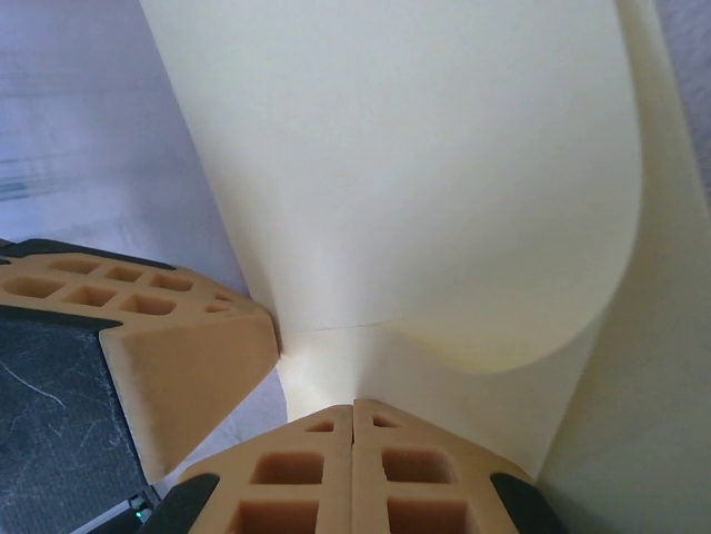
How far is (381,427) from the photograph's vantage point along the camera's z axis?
80mm

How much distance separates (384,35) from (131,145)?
0.435 feet

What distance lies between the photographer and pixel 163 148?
5.43 inches

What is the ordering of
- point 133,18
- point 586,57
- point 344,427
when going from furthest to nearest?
point 133,18
point 344,427
point 586,57

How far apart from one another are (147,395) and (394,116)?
0.227 feet

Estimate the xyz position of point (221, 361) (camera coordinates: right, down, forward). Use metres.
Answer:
(-0.029, 0.022, 0.098)

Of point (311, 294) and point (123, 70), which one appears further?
point (123, 70)

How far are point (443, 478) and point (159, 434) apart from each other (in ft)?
0.184

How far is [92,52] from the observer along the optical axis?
0.542 ft

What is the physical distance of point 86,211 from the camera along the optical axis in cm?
26.5

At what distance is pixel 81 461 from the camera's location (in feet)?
0.277

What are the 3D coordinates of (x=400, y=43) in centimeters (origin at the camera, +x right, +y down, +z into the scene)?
(0.7, -3.0, 6.0)

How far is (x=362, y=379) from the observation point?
0.091 m

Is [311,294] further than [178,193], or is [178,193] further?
[178,193]

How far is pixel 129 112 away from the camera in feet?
0.502

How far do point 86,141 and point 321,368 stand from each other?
0.187m

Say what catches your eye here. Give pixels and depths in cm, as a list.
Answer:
- sheet [422,167]: 6.3 cm

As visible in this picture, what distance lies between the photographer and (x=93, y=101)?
183 millimetres
